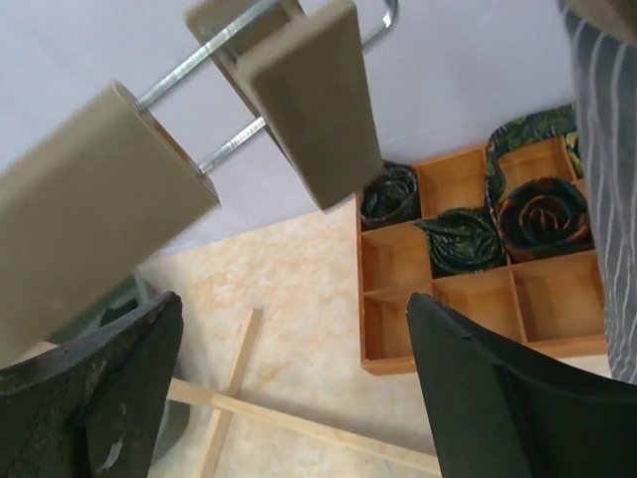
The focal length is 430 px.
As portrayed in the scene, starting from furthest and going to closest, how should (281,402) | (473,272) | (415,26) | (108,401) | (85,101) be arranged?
(281,402) → (85,101) → (473,272) → (415,26) → (108,401)

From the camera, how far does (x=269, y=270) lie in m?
0.676

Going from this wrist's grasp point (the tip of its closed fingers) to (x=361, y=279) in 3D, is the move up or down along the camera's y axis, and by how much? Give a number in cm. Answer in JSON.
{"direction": "down", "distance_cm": 2.9}

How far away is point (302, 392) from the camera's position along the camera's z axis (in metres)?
0.555

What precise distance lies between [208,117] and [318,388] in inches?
14.47

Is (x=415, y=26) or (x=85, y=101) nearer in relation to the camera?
(x=415, y=26)

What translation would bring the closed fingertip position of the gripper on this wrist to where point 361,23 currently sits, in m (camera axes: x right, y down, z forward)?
(0.050, -0.235, 0.278)

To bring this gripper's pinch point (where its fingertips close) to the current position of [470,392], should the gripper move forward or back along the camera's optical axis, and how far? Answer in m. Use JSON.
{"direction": "back", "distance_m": 0.052}

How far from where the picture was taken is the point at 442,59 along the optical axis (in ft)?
1.506

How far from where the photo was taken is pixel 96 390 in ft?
0.274

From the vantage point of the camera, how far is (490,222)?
471mm

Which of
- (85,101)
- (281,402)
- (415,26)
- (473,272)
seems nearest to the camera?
(415,26)

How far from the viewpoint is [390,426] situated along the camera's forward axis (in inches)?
19.11

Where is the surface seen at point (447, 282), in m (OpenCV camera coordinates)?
(0.145, 0.049, 0.488)

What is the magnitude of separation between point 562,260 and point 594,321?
0.226 ft

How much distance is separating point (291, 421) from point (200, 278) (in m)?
0.318

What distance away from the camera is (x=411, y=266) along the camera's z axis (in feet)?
1.834

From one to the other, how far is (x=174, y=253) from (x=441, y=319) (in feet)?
2.463

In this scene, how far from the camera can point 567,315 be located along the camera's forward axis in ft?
1.477

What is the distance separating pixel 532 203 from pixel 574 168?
63mm

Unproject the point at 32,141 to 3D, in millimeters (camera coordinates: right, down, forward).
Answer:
(-384, -130, 565)

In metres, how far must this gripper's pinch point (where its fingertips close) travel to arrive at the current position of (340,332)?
0.433

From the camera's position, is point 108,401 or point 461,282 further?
point 461,282

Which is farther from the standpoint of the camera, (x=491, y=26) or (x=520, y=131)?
(x=520, y=131)

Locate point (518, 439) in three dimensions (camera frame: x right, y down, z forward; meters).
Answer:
(0.035, 0.035, 0.076)

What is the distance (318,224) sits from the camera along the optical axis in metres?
0.672

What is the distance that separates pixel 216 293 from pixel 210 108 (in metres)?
0.313
